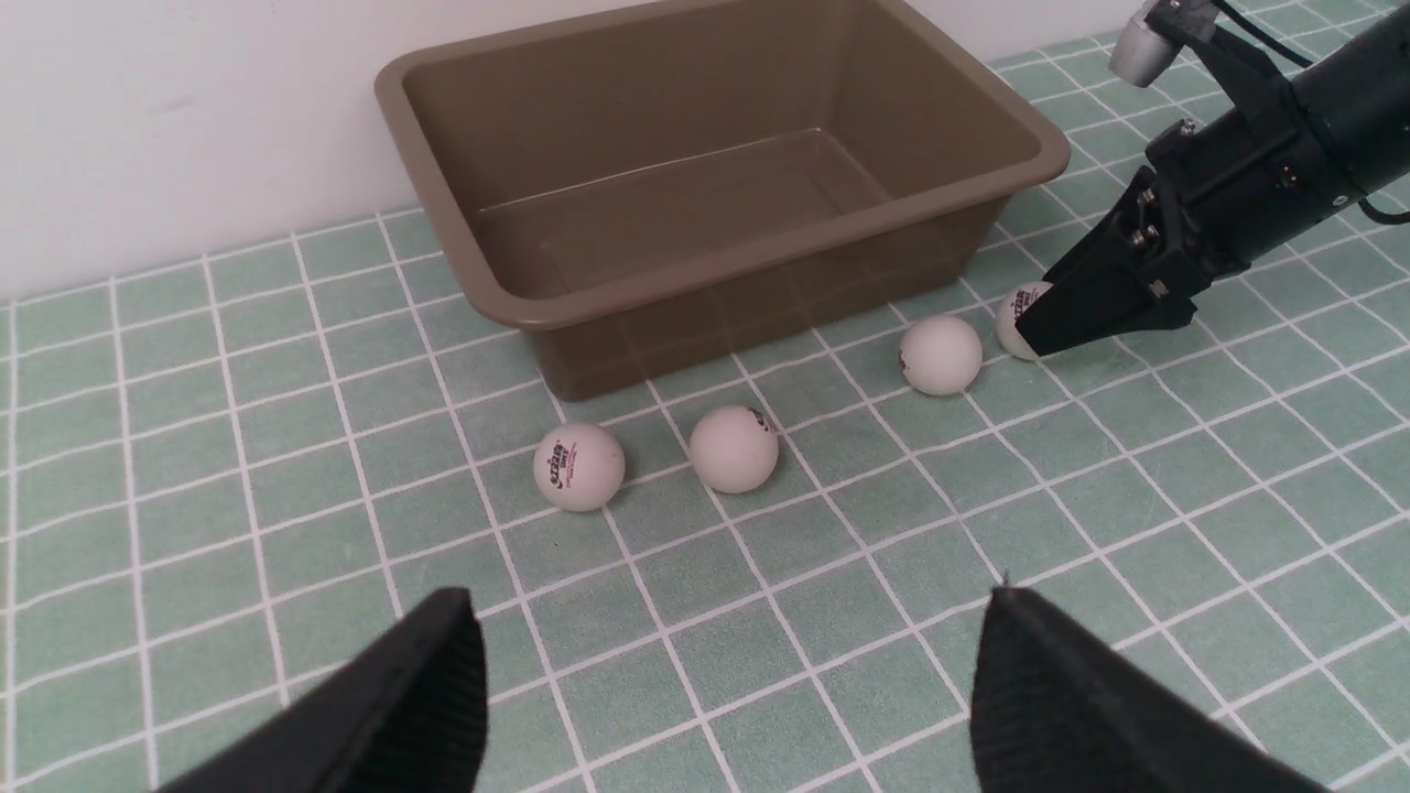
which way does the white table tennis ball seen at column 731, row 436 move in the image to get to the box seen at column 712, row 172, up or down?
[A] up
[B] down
[A] up

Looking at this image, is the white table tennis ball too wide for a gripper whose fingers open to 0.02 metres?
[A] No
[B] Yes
[B] Yes

